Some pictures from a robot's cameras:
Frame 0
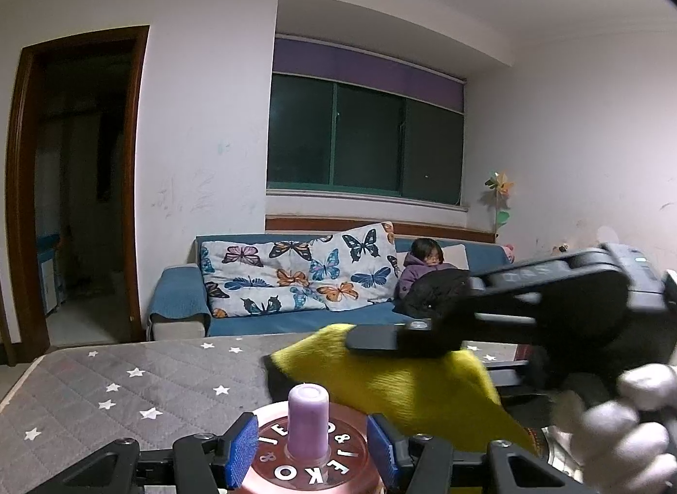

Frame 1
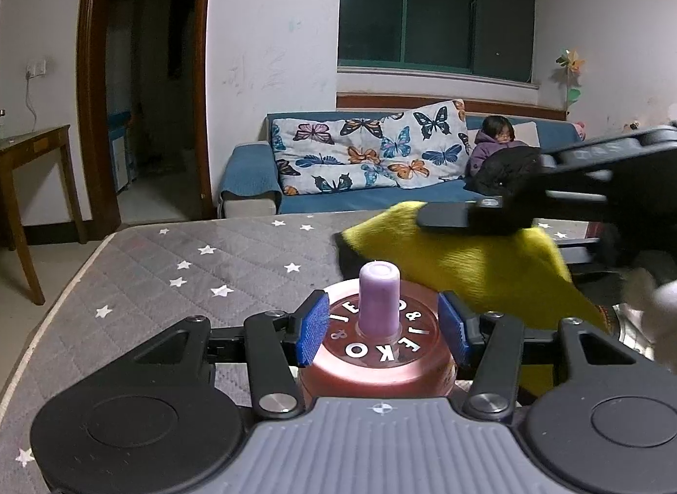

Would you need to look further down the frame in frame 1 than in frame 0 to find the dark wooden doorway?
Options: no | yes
no
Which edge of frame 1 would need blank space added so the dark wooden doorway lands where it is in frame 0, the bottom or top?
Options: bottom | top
top
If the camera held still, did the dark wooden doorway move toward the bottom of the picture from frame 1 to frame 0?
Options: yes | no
yes
